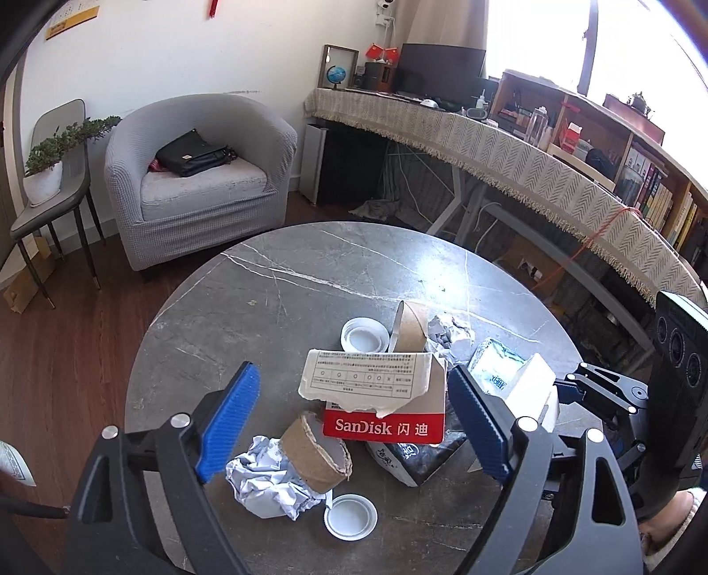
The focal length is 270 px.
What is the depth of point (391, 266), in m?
0.324
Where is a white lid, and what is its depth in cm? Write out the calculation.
Location: (363, 335)
Edges: (340, 335), (389, 335)
Apparent span = 389 − 340 = 49 px
Real span ≈ 4.3 cm
Distance = focal length × real span / apparent span = 270 × 4.3 / 49 = 23.7 cm
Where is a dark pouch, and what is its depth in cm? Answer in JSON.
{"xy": [414, 458], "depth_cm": 14.0}
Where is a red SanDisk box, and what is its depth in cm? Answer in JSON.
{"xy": [384, 414], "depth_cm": 11.9}
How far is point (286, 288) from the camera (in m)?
0.264
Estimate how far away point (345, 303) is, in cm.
26.5
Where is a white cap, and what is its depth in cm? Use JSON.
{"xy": [350, 516], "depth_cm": 12.5}
